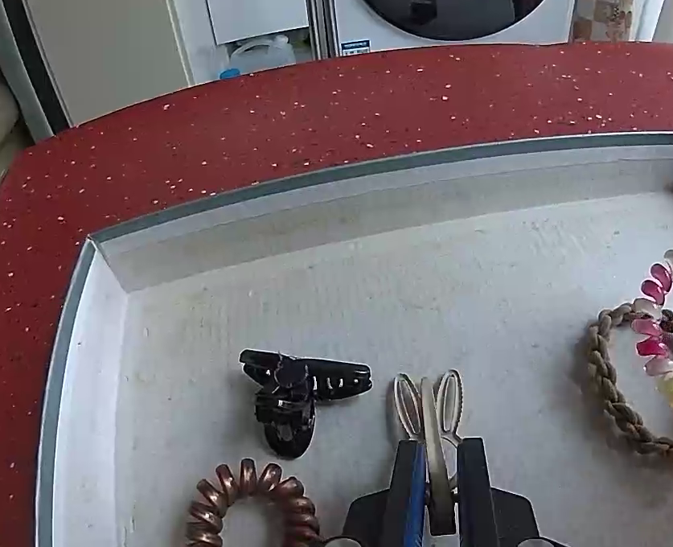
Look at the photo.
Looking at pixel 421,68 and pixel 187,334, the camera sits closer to pixel 187,334.
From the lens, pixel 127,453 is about 0.157 meters away.
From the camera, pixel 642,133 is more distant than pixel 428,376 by 0.024 meters.
